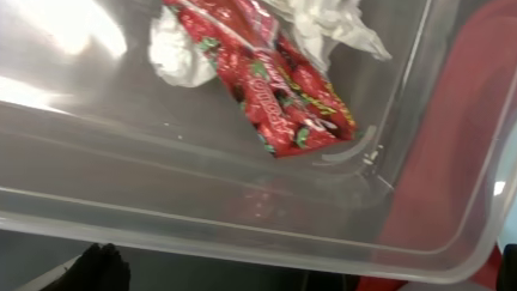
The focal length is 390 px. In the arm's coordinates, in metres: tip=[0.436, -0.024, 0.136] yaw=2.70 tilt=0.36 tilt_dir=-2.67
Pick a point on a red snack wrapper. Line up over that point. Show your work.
Red snack wrapper: pixel (295, 109)
Spot straight below the gripper: (258, 145)
Error right in the image ≈ 0.017 m
Error up in the image ≈ 0.023 m
Image right, in the arm's axes = (cos(yaw), sin(yaw)) = (cos(2.70), sin(2.70)) = (-0.904, 0.427)
Image up, in the arm's axes = (-sin(yaw), cos(yaw)) = (-0.427, -0.904)
Move = error right × image right + error up × image up = 0.017 × (-0.904, 0.427) + 0.023 × (-0.427, -0.904) = (-0.025, -0.014) m
New position = tip + move = (0.436, -0.024) + (-0.025, -0.014) = (0.411, -0.038) m
Length of the move = √((-0.025)² + (-0.014)²) = 0.029 m
Lined up before moving (within 0.02 m)? 0.029 ≥ 0.02, so no
